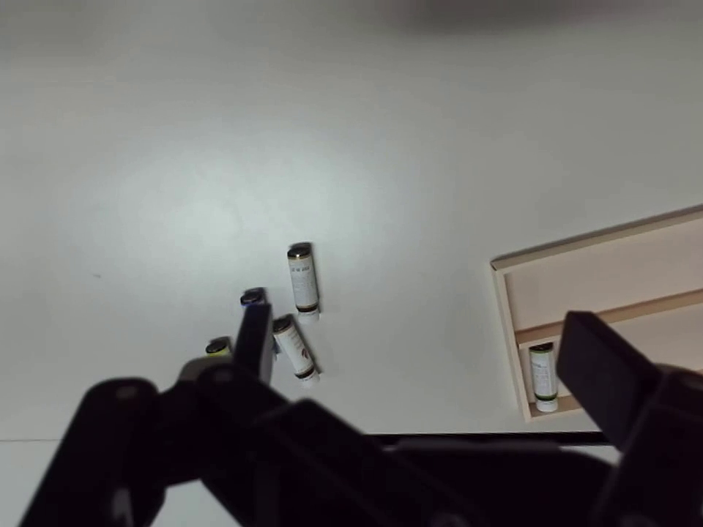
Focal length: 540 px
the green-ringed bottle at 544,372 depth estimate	58.5 cm.
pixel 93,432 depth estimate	9.3 cm.
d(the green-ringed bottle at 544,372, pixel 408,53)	35.6 cm.
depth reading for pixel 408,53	49.6 cm.
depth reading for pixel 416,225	54.7 cm.
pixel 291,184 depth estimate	53.0 cm.
